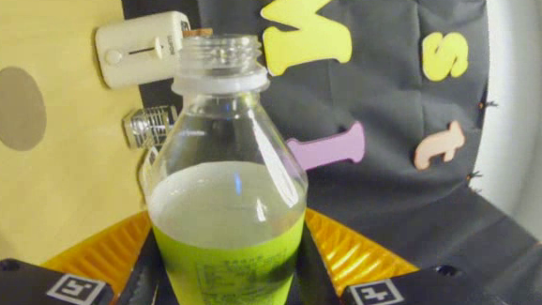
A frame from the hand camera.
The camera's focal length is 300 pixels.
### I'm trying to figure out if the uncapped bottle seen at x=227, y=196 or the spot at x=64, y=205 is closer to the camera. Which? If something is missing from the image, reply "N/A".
The uncapped bottle seen at x=227, y=196.

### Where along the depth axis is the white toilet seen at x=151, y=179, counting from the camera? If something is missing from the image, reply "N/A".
N/A

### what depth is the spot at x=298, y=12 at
Roughly 29.0 inches.

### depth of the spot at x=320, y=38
Roughly 31.0 inches.

